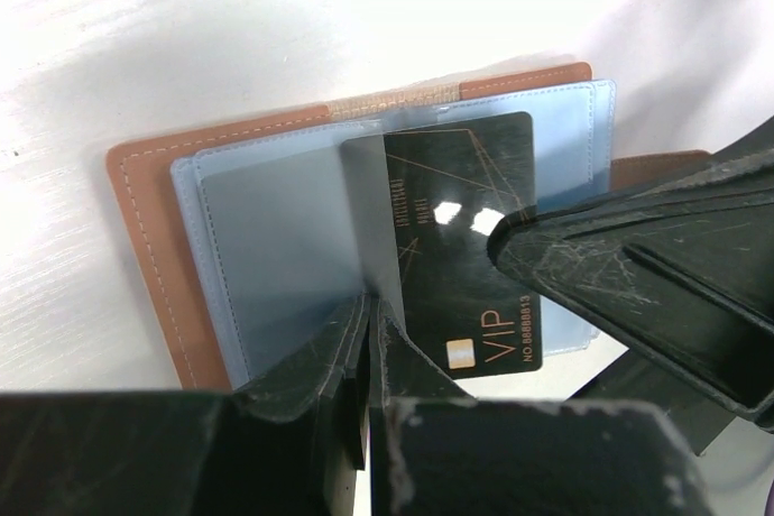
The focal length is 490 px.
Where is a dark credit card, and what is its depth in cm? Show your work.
Pixel: (462, 180)
Opposite edges: (456, 122), (486, 375)
Apparent size = sqrt((486 - 456)**2 + (375 - 122)**2) = 255 px
Physical size ~ 8.2 cm
Distance from the camera = focal length * physical size / apparent size = 490 * 8.2 / 255 = 15.8 cm
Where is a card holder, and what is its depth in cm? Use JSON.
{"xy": [277, 163], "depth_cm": 13.0}
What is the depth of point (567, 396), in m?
0.243
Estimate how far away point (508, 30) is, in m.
0.160
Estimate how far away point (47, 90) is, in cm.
10.5
